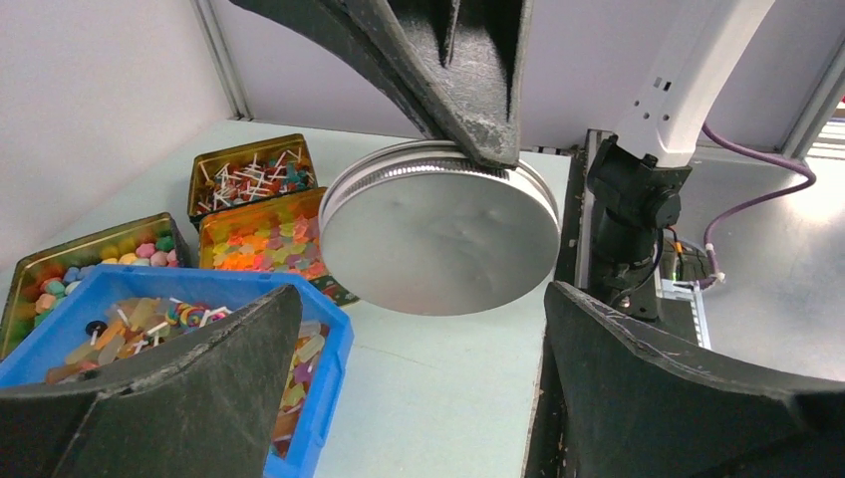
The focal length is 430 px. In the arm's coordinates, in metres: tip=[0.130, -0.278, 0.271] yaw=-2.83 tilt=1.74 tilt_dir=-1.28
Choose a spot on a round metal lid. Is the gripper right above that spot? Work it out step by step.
Round metal lid: at (441, 233)
Going straight down, the gripper lands at: (418, 290)
Error right in the picture: about 0.009 m
Error up in the picture: about 0.004 m
Picture right, in the arm's axes = (cos(yaw), sin(yaw)) = (cos(-2.83), sin(-2.83)) = (-0.952, -0.307)
Picture up, in the arm's axes = (-sin(yaw), cos(yaw)) = (0.307, -0.952)
Move = error right * picture right + error up * picture up = 0.009 * (-0.952, -0.307) + 0.004 * (0.307, -0.952) = (-0.007, -0.007) m
New position = tip + move = (0.130, -0.278) + (-0.007, -0.007) = (0.123, -0.285) m
Length of the move = sqrt((-0.007)^2 + (-0.007)^2) = 0.010 m
Lined up (within 0.02 m)? 0.010 < 0.02, so yes
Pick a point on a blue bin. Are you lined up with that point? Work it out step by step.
Blue bin: at (116, 283)
Going straight down, the gripper lands at: (418, 290)
Error right in the picture: about -0.301 m
Error up in the picture: about 0.178 m
Picture right, in the arm's axes = (cos(yaw), sin(yaw)) = (cos(-2.83), sin(-2.83)) = (-0.952, -0.307)
Picture up, in the arm's axes = (-sin(yaw), cos(yaw)) = (0.307, -0.952)
Move = error right * picture right + error up * picture up = -0.301 * (-0.952, -0.307) + 0.178 * (0.307, -0.952) = (0.341, -0.077) m
New position = tip + move = (0.130, -0.278) + (0.341, -0.077) = (0.471, -0.355) m
Length of the move = sqrt(0.341^2 + (-0.077)^2) = 0.350 m
Lined up (within 0.02 m)? 0.350 >= 0.02, so no
